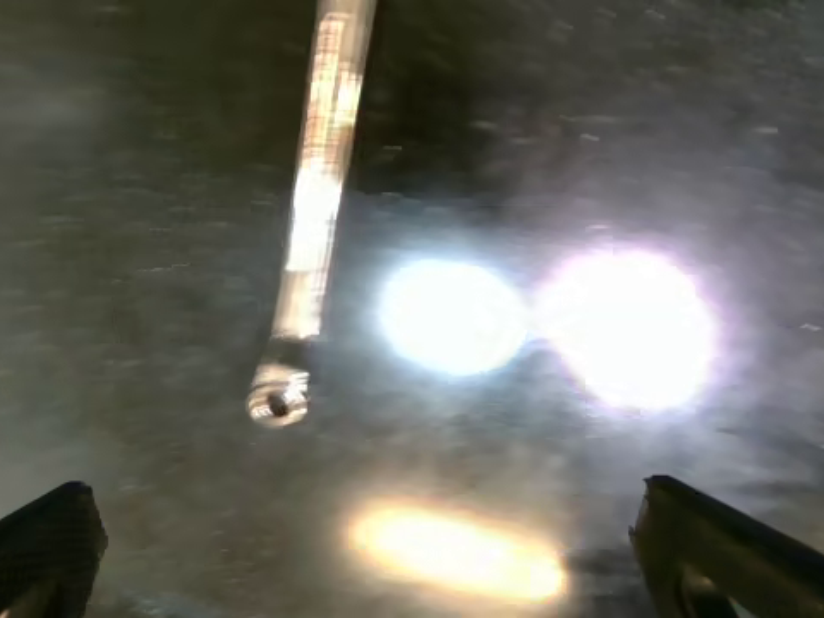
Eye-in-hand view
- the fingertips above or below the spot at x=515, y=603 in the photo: above
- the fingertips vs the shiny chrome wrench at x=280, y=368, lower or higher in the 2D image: lower
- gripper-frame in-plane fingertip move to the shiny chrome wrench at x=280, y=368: 3.5 centimetres to the left, 4.0 centimetres down
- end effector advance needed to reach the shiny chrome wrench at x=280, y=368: 10.8 centimetres
